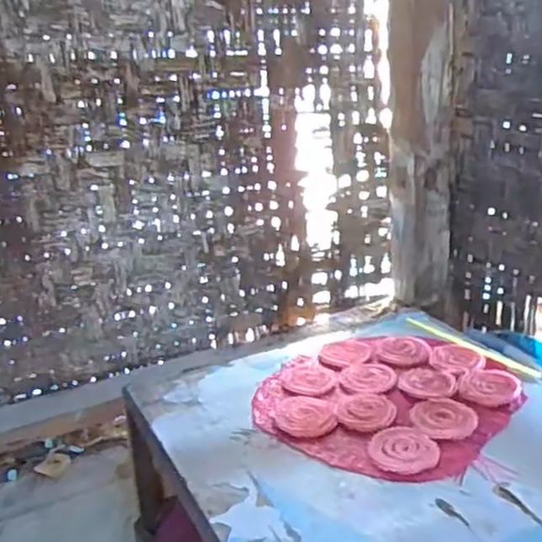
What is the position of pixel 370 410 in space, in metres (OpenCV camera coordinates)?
(0.129, 0.182, 0.854)

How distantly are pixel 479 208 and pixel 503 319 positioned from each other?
22.3cm

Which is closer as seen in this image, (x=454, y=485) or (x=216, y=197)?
(x=454, y=485)

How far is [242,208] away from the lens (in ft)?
4.131

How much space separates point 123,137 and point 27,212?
0.208 meters

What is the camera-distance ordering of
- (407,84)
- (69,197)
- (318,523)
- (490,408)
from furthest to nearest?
1. (407,84)
2. (69,197)
3. (490,408)
4. (318,523)

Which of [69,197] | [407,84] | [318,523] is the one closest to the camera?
[318,523]

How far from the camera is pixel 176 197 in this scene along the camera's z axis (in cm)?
119.8

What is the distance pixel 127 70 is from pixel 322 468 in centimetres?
72.8

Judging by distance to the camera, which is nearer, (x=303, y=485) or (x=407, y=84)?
(x=303, y=485)

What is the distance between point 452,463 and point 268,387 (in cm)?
27.8

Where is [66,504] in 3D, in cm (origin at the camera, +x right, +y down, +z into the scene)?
(-33.0, 37.6, 104.8)

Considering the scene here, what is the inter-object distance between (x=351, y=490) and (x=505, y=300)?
2.252 feet

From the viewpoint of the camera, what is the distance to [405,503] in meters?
0.699

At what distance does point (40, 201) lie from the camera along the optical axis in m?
1.080

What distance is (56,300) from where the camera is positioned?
114.0cm

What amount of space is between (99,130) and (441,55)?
630 mm

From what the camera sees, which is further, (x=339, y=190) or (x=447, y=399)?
(x=339, y=190)

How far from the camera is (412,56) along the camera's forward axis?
1.201 meters

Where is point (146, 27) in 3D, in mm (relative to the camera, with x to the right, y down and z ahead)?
(-209, -409, 1087)

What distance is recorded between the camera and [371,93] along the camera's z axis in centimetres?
129.0

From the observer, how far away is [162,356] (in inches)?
48.59

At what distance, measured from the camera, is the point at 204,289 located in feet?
4.123
